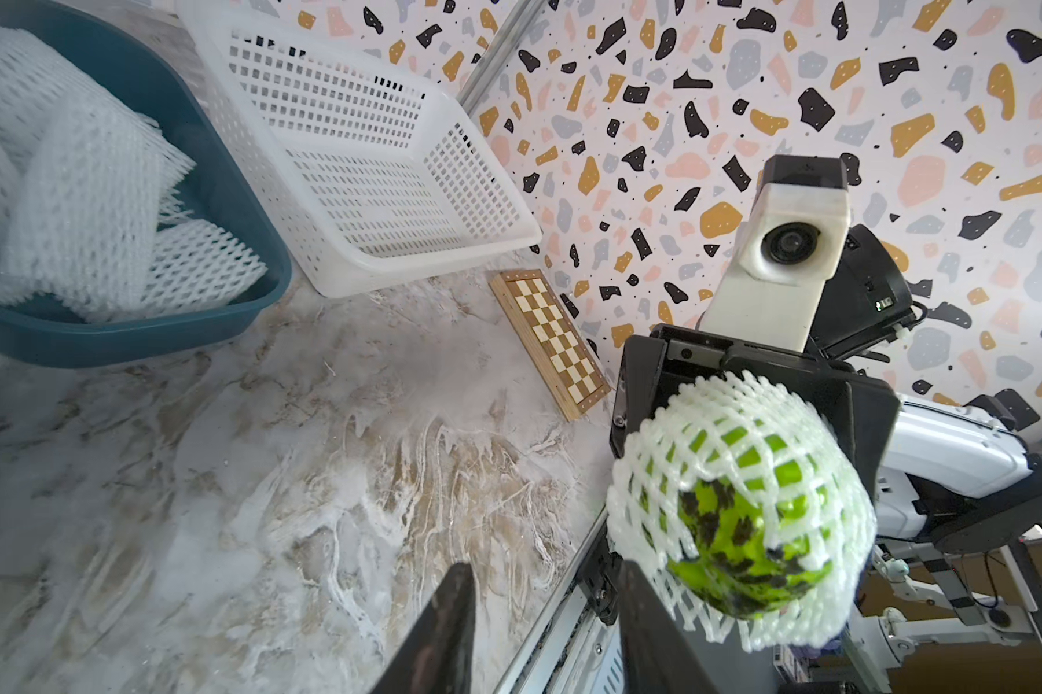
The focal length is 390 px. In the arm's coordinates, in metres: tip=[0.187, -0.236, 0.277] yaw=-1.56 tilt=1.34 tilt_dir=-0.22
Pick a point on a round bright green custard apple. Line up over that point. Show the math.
Round bright green custard apple: pixel (747, 579)
Spot straight below the gripper: (245, 693)
Offset right in the image ≈ 0.050 m
Offset up in the image ≈ 0.004 m
Image right, in the arm's axes = (cos(yaw), sin(yaw)) = (cos(-1.56), sin(-1.56)) = (0.011, -1.000)
Image up, in the arm's axes = (-sin(yaw), cos(yaw)) = (1.000, 0.011)
Move = offset right × image right + offset up × image up = 0.050 × (0.011, -1.000) + 0.004 × (1.000, 0.011) = (0.005, -0.050) m
Target = tip + move = (0.187, -0.236) + (0.005, -0.050) = (0.192, -0.286) m
Distance to move = √(0.005² + (-0.050)²) = 0.050 m
Lined up already (within 0.02 m)? 0.050 ≥ 0.02, so no
